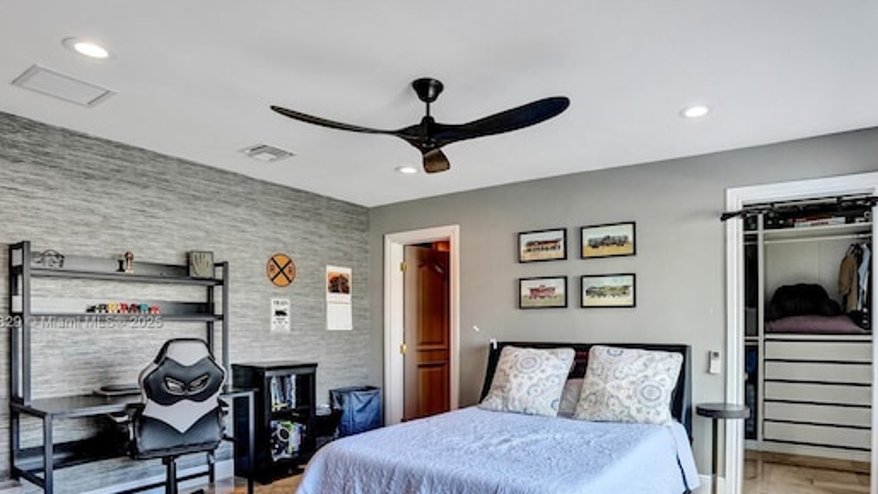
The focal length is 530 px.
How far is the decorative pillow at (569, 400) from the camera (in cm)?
388.1
